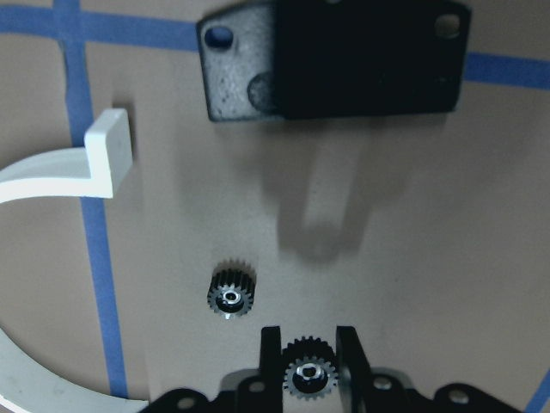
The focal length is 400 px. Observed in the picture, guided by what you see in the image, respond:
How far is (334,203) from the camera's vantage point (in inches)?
6.74

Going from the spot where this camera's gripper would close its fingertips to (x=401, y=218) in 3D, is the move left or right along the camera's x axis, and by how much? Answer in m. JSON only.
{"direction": "right", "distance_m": 0.042}

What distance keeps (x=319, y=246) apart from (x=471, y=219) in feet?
0.221

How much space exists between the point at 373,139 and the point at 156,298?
129mm

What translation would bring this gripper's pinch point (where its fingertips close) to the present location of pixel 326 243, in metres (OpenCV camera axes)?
(0.010, -0.041, 0.021)

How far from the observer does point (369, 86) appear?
137 mm

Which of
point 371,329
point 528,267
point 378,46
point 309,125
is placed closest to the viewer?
point 378,46

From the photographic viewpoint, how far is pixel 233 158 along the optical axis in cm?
16.2

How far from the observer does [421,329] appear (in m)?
0.206

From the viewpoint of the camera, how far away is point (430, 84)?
0.136 m

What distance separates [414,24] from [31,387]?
0.256 m

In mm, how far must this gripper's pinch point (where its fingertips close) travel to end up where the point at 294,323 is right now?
46

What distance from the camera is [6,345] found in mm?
213

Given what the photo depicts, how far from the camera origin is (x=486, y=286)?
7.55 inches

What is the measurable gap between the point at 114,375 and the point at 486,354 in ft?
0.681

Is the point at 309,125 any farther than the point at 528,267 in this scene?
No

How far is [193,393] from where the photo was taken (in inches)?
4.23

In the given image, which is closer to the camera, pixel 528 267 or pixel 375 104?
pixel 375 104

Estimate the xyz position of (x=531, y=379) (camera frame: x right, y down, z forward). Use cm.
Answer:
(14.3, 9.8, 22.3)

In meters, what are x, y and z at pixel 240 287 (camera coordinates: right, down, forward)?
(-0.018, 0.038, 0.183)

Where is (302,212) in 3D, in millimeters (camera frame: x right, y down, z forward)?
(10, 3, 174)

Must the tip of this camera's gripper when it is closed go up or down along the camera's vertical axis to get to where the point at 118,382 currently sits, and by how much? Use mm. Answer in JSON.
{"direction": "down", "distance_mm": 44}

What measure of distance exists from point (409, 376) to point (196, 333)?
0.121 m

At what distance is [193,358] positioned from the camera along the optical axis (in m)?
0.220

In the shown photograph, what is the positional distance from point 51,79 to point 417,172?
14.7 cm

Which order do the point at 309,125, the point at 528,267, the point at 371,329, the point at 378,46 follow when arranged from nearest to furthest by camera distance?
the point at 378,46
the point at 309,125
the point at 528,267
the point at 371,329
